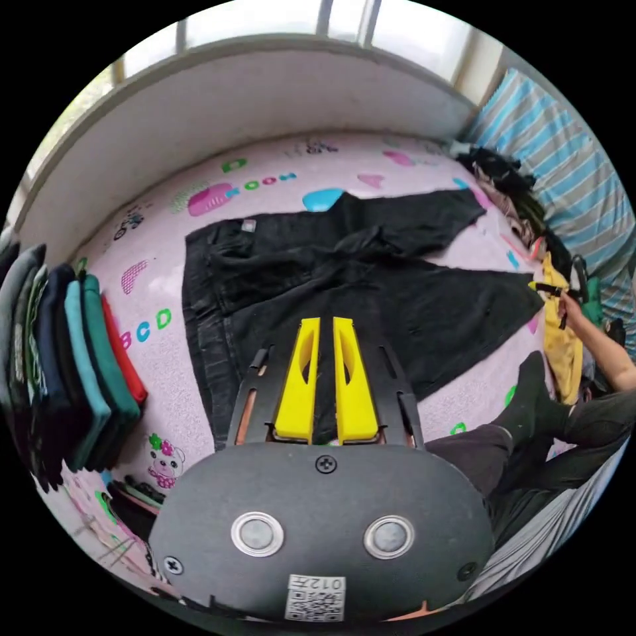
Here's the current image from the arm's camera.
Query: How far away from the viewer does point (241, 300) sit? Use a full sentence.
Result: Seen from the camera, point (241, 300) lies at a depth of 36.7 centimetres.
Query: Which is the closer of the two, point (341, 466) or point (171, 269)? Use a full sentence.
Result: Of the two, point (341, 466) and point (171, 269), the one nearest the camera is point (341, 466).
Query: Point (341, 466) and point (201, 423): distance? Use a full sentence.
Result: In the real scene, point (341, 466) and point (201, 423) are separated by 38.7 centimetres, point to point.
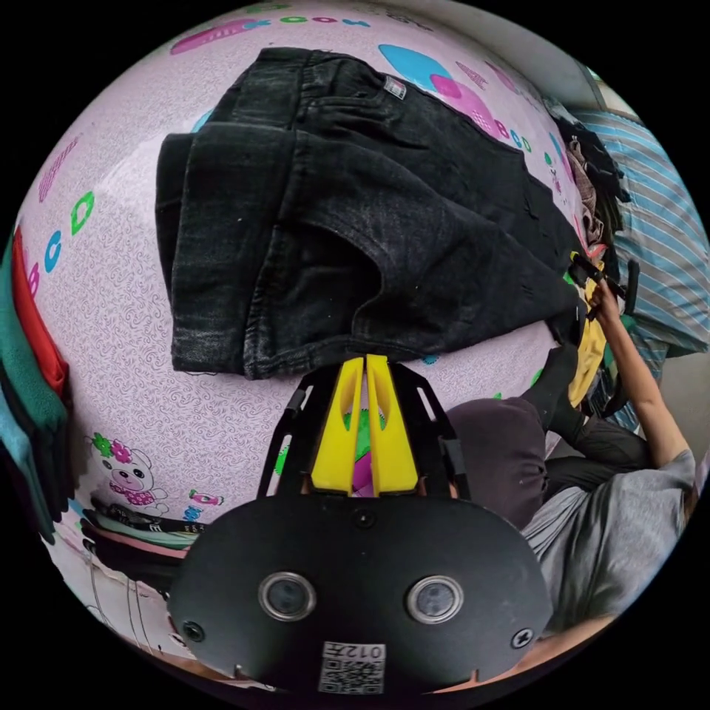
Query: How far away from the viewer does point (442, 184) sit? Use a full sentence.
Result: Seen from the camera, point (442, 184) lies at a depth of 16.5 centimetres.
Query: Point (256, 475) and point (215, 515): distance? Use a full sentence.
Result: In the real scene, point (256, 475) and point (215, 515) are separated by 12.4 centimetres, point to point.
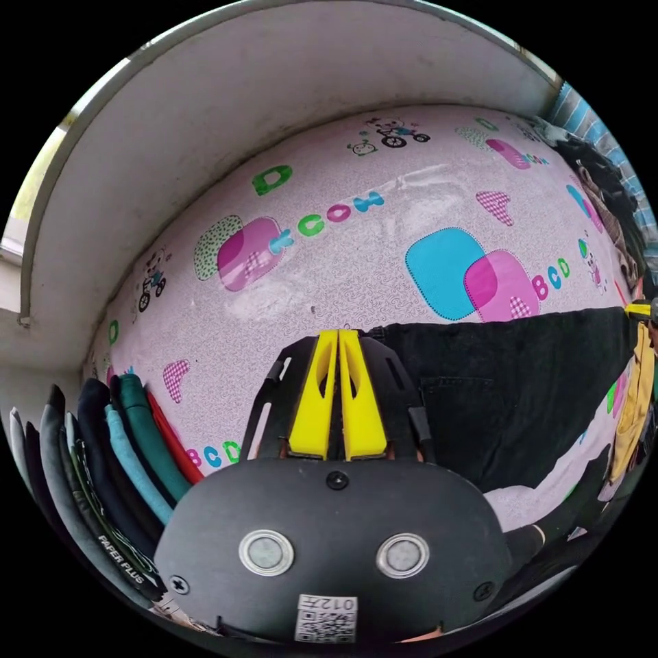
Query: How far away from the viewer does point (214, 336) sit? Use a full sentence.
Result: Seen from the camera, point (214, 336) lies at a depth of 33.7 centimetres.
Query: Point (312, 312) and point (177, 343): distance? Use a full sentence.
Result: In the real scene, point (312, 312) and point (177, 343) are separated by 33.2 centimetres, point to point.
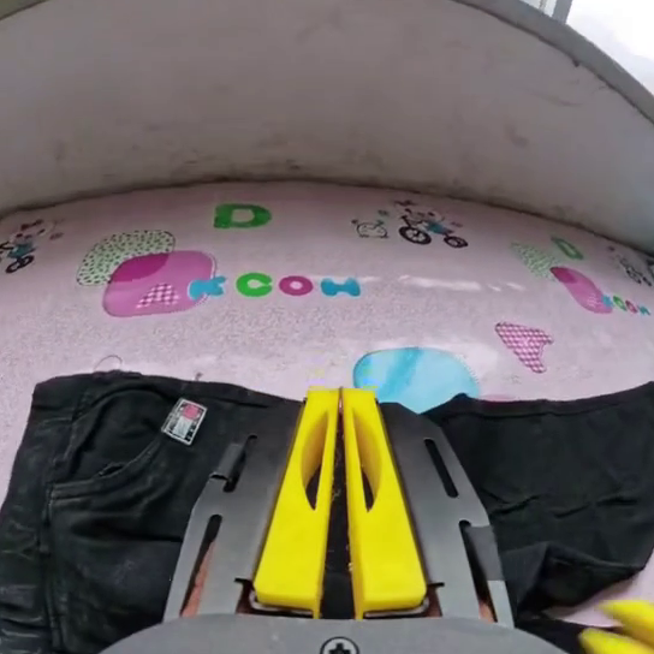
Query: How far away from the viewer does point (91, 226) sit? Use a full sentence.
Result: Seen from the camera, point (91, 226) lies at a depth of 59.6 centimetres.
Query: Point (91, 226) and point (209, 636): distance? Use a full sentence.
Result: In the real scene, point (91, 226) and point (209, 636) are separated by 76.8 centimetres, point to point.
